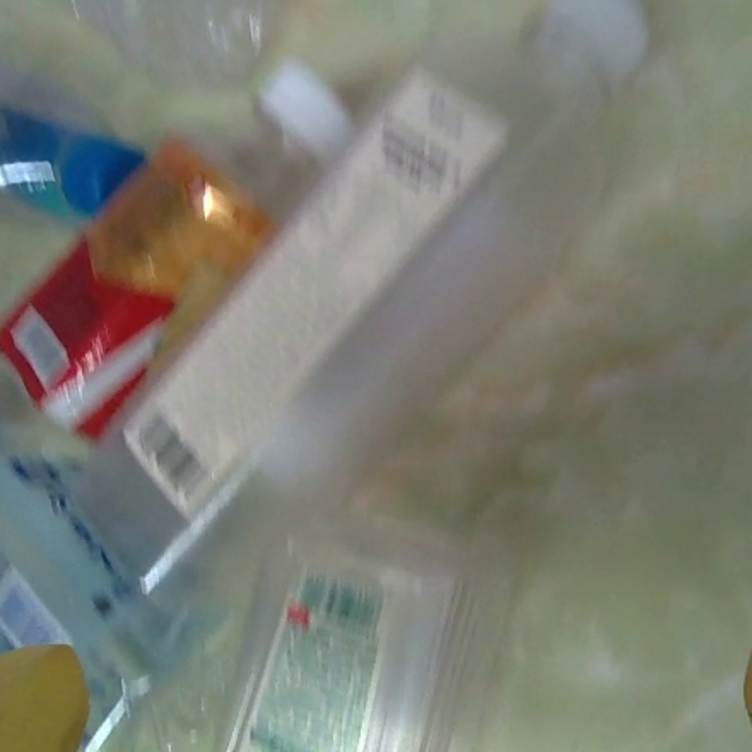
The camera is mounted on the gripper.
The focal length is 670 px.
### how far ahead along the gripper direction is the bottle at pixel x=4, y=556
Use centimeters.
8.8 centimeters.

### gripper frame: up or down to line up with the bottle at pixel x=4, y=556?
Down.

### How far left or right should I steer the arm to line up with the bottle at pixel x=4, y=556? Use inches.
Left by 4.6 inches.

